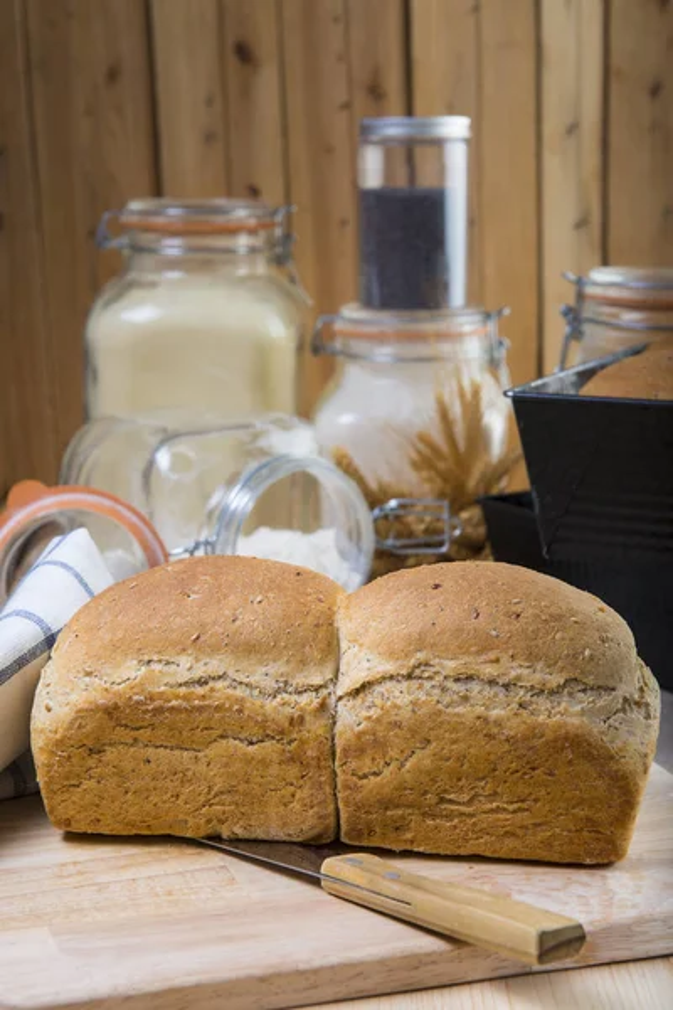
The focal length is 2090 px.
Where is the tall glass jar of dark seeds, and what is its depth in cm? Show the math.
Position in the image: (413, 212)
Endpoints: (411, 310), (414, 116)
Apparent size = √((414 - 411)² + (310 - 116)²) = 194 px
Real size ≈ 10.6 cm
Distance from the camera = focal length · real size / apparent size = 2090 · 10.6 / 194 = 114.2 cm
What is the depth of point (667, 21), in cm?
145.0
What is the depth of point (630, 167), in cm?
147.9
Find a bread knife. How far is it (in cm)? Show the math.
Position in the image: (423, 899)
Endpoints: (194, 839), (581, 946)
Apparent size = √((581 - 194)² + (946 - 839)²) = 402 px
Real size ≈ 14.0 cm
Distance from the camera = focal length · real size / apparent size = 2090 · 14.0 / 402 = 72.8 cm
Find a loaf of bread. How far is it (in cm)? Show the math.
Position in the image: (401, 719)
Endpoints: (37, 699), (653, 724)
Apparent size = √((653 - 37)² + (724 - 699)²) = 617 px
Real size ≈ 23.3 cm
Distance from the camera = focal length · real size / apparent size = 2090 · 23.3 / 617 = 78.9 cm
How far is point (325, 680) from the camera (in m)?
0.795
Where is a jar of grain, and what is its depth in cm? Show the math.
Position in the image: (418, 416)
Endpoints: (391, 315), (455, 558)
Apparent size = √((455 - 391)² + (558 - 315)²) = 251 px
Real size ≈ 13.1 cm
Distance from the camera = focal length · real size / apparent size = 2090 · 13.1 / 251 = 109.1 cm
